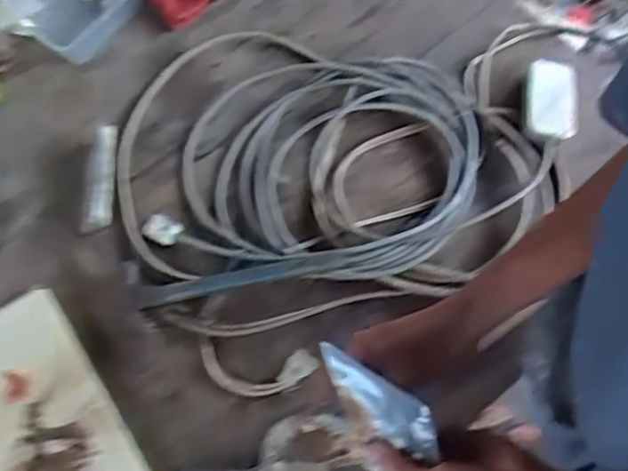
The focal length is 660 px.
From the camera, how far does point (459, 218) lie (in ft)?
2.582

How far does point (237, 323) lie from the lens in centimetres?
78.4

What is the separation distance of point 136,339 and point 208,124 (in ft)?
0.999

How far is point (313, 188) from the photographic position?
33.12 inches

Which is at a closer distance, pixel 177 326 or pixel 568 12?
pixel 177 326

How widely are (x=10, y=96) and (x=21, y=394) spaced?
1.392 ft

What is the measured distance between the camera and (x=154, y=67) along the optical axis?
0.950 metres

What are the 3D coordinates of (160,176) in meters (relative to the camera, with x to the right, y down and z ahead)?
(-0.205, -0.079, 0.878)

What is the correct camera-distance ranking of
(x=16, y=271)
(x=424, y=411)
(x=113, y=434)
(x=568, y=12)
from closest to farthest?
(x=424, y=411), (x=113, y=434), (x=16, y=271), (x=568, y=12)

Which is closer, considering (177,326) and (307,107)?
(177,326)

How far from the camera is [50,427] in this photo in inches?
29.53

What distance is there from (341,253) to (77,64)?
0.504m

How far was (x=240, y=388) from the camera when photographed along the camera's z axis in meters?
0.766

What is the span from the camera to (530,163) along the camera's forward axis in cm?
81.8

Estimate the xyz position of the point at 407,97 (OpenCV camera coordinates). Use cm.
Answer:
(12.2, -18.0, 85.6)

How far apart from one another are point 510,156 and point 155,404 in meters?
0.529

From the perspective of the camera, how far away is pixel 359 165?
855 millimetres

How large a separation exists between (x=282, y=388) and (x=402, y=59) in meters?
0.479

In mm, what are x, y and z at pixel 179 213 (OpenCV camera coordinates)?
(-174, -28, 847)

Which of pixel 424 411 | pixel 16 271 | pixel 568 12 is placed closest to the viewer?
pixel 424 411

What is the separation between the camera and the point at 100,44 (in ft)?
3.132

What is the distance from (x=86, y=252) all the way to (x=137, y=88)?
263 millimetres

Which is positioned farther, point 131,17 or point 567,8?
point 567,8
